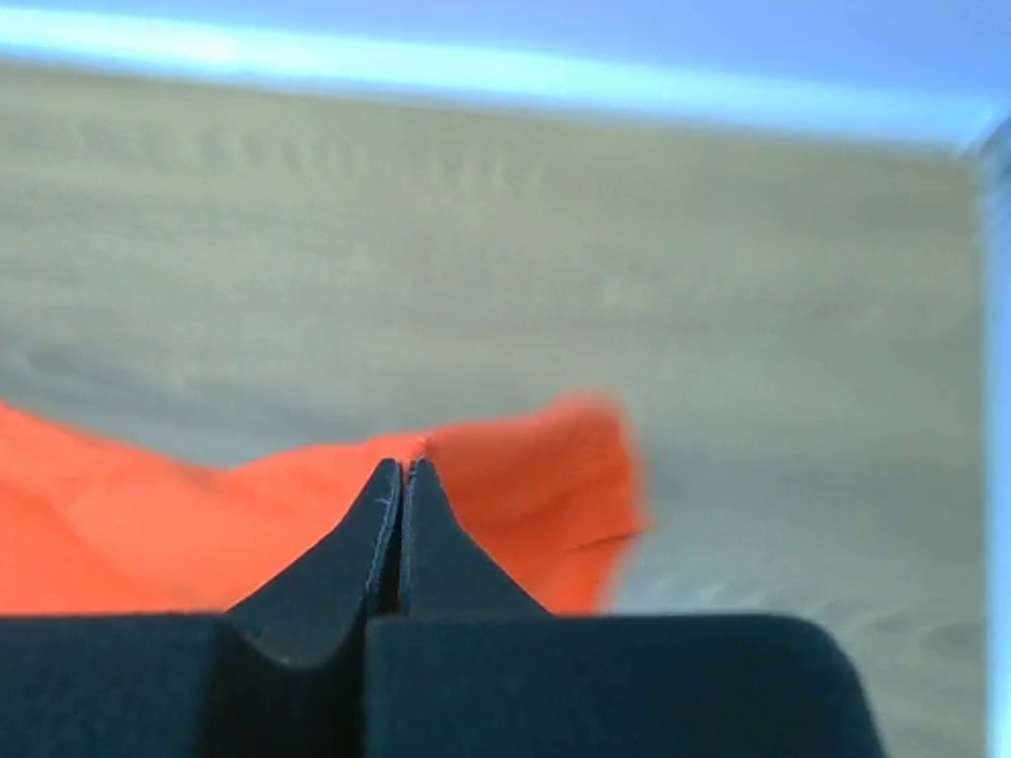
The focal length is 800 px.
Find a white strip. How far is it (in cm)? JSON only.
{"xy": [335, 64], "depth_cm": 57.9}
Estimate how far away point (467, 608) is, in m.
0.08
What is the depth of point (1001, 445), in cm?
42.5
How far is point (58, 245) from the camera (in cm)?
54.6
